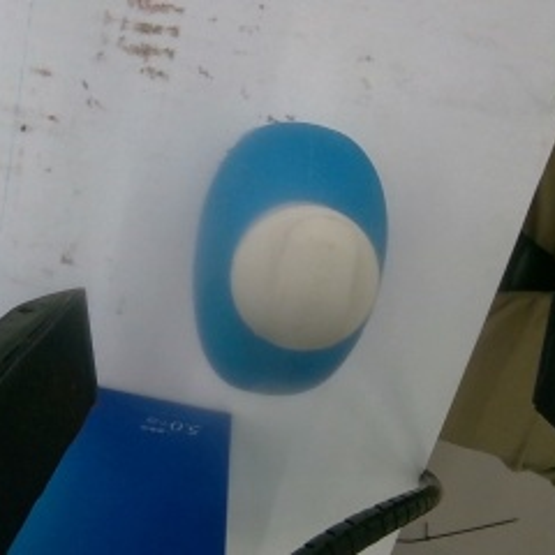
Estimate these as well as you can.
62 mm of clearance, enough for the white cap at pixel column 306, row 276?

yes

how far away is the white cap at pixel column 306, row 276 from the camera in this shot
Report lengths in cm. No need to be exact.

I'd estimate 10 cm.

